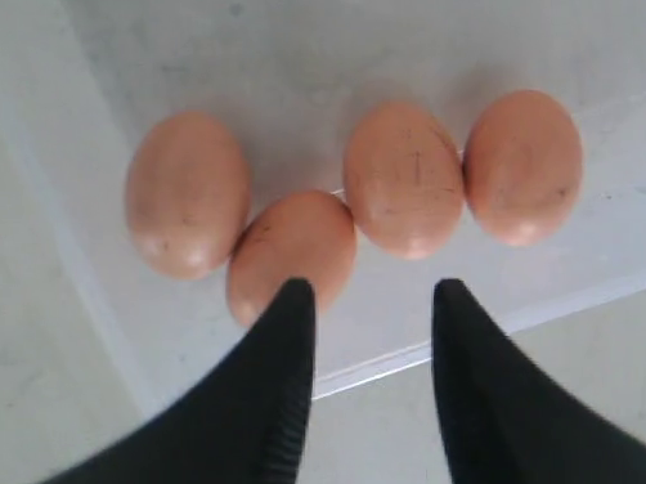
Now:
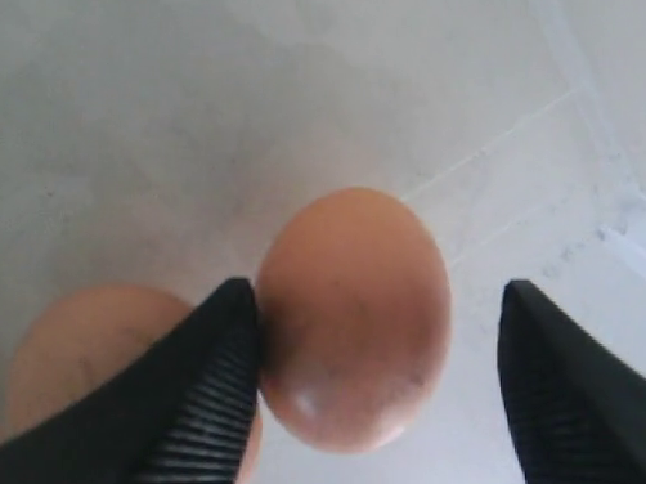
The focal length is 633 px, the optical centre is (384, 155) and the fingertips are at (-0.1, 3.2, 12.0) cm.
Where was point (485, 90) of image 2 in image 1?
[633, 63]
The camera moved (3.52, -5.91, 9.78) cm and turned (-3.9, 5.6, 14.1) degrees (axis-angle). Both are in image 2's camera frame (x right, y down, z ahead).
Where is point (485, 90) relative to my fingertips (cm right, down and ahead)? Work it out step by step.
In image 1: (633, 63)
Lens distortion: small
Without the rotation = (633, 63) rotated by (3.9, -5.6, -14.1) degrees = (533, -27)
Parallax in y = -27 − 90 = -117 px
Pixels from centre = -27 − 155 = -182 px
Depth = (focal length × move down − pixels from centre × move ahead) / parallax = (633 × (-5.91) − (-182) × 9.78) / (-117) = (-3741.03 − (-1779.96)) / (-117) = -1961.07 / (-117) = 16.8 cm
Right of the camera = (x − centre x) × depth / focal length = (485 − 384) × 16.8 / 633 = 2.7 cm
Down from the camera = (y − centre y) × depth / focal length = (90 − 155) × 16.8 / 633 = -1.7 cm
Offset = (right, down, depth) − fingertips = (2.7, -1.7, 16.8) − (-0.1, 3.2, 12.0) = (2.8, -4.9, 4.8) cm
Between the fingers? no
